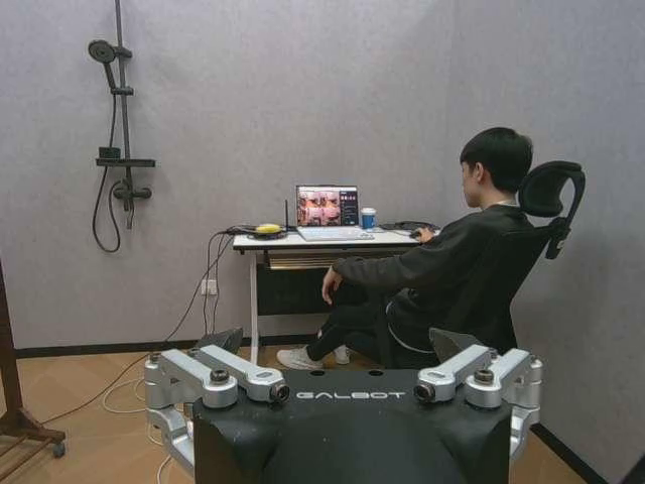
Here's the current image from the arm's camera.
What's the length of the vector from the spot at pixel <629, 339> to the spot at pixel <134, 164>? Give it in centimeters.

220.5 centimeters

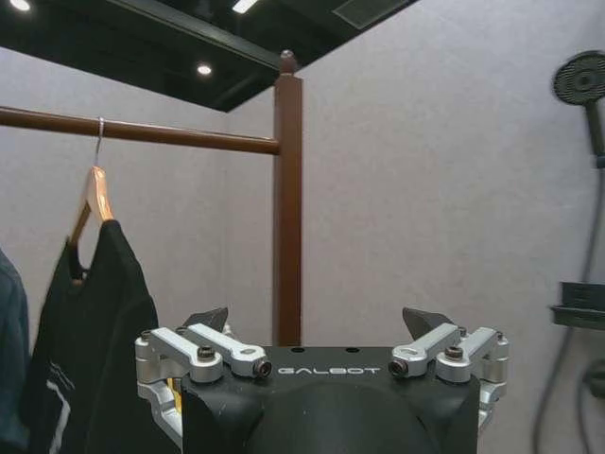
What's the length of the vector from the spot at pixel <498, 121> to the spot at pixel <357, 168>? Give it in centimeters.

51.4 centimeters

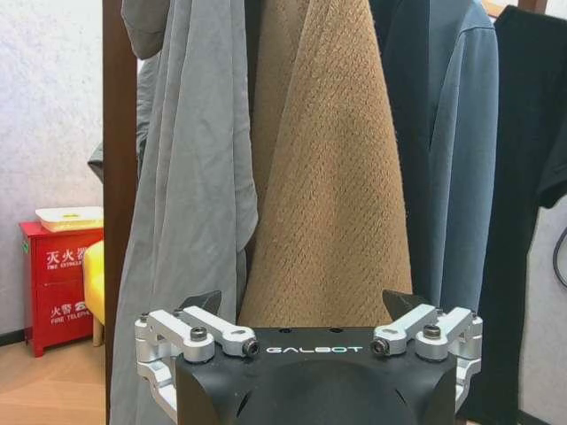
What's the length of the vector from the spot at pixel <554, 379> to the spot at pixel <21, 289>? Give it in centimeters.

229.1 centimeters

